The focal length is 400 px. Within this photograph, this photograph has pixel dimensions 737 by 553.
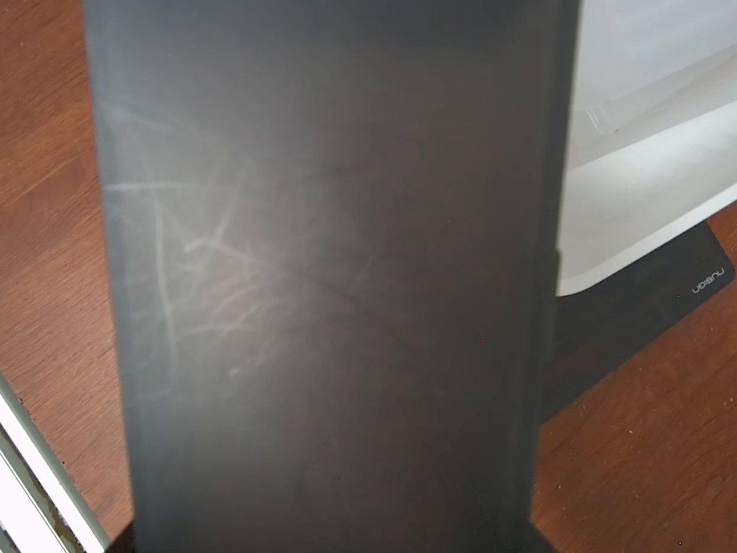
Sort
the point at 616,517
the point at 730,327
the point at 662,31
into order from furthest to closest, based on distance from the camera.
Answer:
the point at 730,327 > the point at 616,517 > the point at 662,31

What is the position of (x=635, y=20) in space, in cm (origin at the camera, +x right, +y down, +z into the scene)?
(13.4, -12.1, 21.9)

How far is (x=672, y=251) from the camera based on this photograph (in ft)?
0.95

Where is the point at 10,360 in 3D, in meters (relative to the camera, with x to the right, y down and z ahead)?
(-0.224, 0.049, 0.226)

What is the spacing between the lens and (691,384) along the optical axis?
0.31 m

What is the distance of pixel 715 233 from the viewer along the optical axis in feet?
1.07

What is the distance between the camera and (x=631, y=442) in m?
0.30

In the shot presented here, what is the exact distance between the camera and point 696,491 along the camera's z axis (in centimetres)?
30.6

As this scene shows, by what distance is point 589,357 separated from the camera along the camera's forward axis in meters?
0.27

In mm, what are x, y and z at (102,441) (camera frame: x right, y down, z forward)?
(-167, 97, 233)

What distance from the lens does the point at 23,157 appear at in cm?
23.8

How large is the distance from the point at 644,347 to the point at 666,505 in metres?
0.10

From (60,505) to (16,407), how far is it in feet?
0.21

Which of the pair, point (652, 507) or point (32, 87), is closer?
point (32, 87)

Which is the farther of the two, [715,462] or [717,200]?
[715,462]

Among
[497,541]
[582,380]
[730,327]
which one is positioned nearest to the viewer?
[497,541]

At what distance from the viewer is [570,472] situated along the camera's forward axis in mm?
288

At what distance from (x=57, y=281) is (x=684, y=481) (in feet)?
1.47

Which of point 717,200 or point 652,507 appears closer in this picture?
point 717,200

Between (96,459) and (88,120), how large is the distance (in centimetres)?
20.4

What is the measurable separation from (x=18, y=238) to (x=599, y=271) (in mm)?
347

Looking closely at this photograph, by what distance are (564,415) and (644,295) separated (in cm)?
9.1

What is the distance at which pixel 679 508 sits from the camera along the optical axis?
0.991 feet
